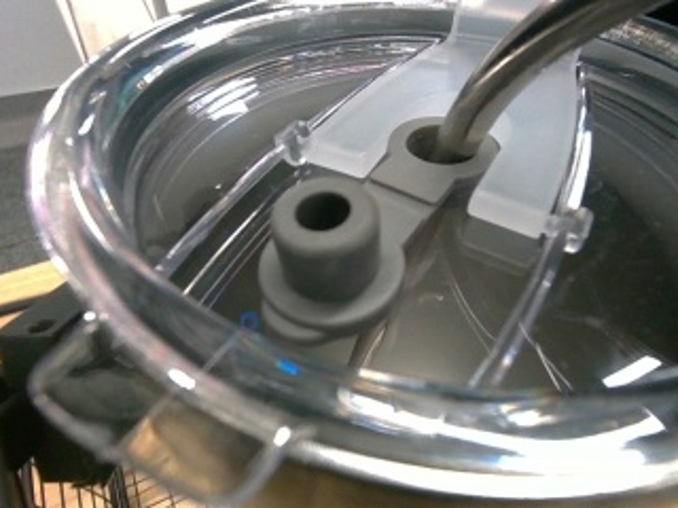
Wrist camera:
Distance of the surface at (9,185) from the lens? In centimetres, please.

127

Distance of the surface at (3,85) from the lens? In centimetres, please.

138

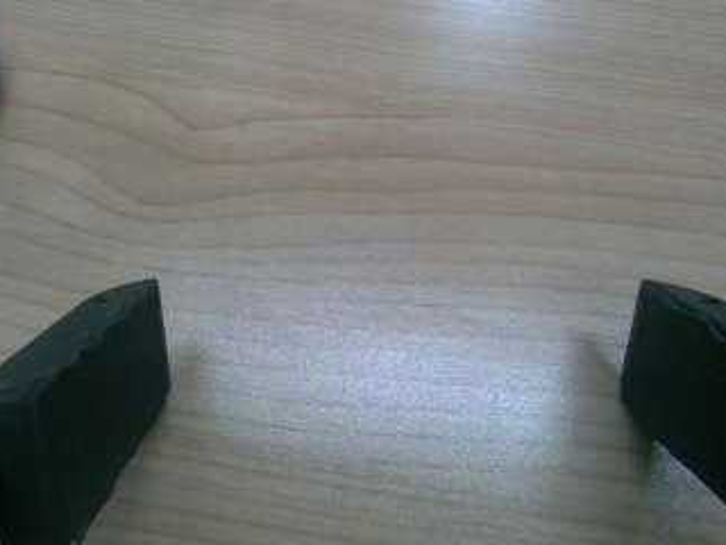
Distance of the surface at (234,439) from the lens? In centimetres, please.

9

Distance of the surface at (545,446) from the lens? In centimetres, please.

10

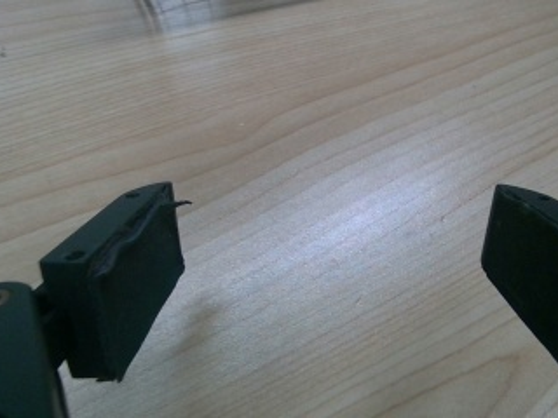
Distance of the surface at (455,201) from the lens? In centimetres, please.

15

Distance of the surface at (224,338) from the lens? In centimetres, please.

12

